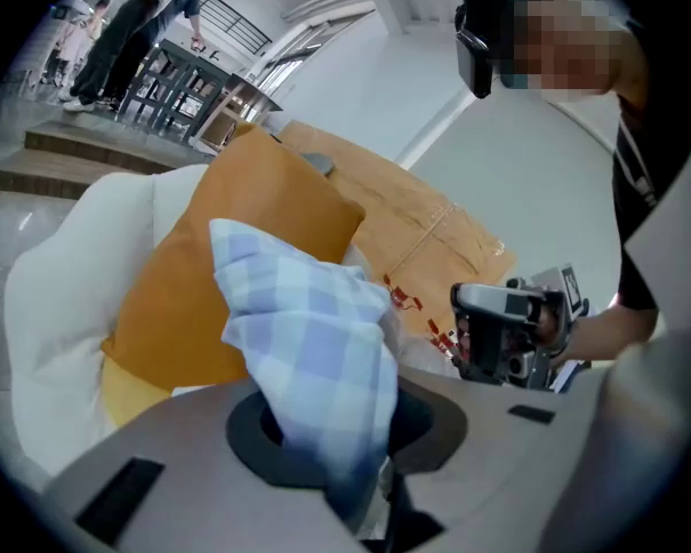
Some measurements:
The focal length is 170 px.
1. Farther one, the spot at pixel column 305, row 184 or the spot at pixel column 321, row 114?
the spot at pixel column 321, row 114
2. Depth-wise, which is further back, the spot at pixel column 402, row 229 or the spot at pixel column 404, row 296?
the spot at pixel column 402, row 229
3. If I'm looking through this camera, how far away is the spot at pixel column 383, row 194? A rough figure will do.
roughly 36in
